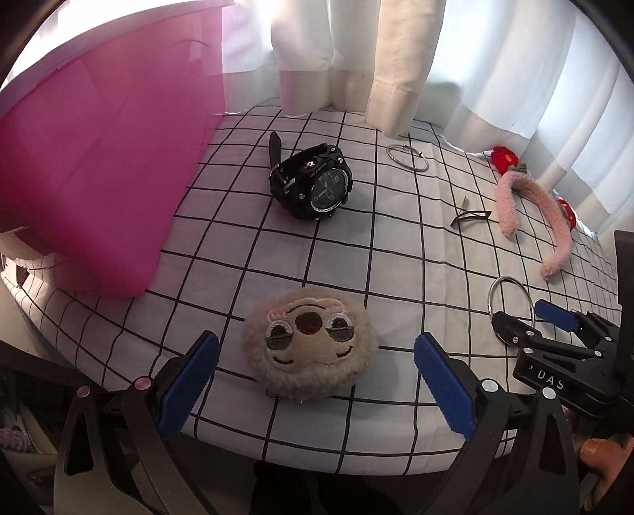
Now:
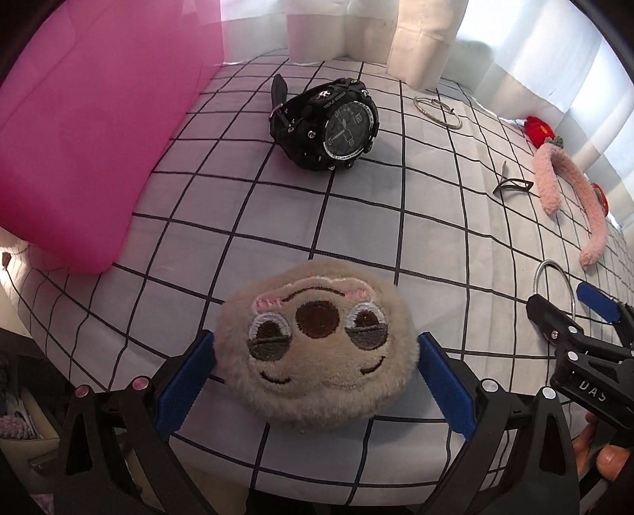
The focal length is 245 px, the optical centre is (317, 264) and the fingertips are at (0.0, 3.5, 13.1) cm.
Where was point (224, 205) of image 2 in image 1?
[237, 247]
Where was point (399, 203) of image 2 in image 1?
[369, 242]
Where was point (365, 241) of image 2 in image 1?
[342, 273]
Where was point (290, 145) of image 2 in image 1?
[285, 203]
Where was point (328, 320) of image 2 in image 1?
[315, 324]
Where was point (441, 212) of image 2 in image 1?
[403, 246]
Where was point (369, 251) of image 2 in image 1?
[345, 280]
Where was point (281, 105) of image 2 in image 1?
[278, 166]
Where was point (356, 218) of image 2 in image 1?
[335, 256]
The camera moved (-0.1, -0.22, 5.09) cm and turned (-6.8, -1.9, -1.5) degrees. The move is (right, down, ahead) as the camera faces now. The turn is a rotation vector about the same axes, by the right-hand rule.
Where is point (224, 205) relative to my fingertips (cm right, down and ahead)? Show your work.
Same point in image 1: (237, 247)
Lens distortion: too large to triangulate
Depth ≈ 13.8 cm
Right of the camera ≈ -5.6 cm
Down from the camera ≈ -3.6 cm
Offset = (right, down, depth) - fingertips = (-5.6, -3.6, 13.8) - (0.0, 3.5, 13.1) = (-5.6, -7.1, 0.7) cm
If I closed now, would that point be between the fingertips? no
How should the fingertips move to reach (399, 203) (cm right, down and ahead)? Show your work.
Same point in image 1: (369, 242)
Lens distortion: too large to triangulate
Depth ≈ 14.3 cm
Right of the camera ≈ 5.1 cm
Down from the camera ≈ -3.8 cm
Offset = (right, down, depth) - fingertips = (5.1, -3.8, 14.3) - (0.0, 3.5, 13.1) = (5.1, -7.3, 1.2) cm
If I closed now, would that point be between the fingertips? no
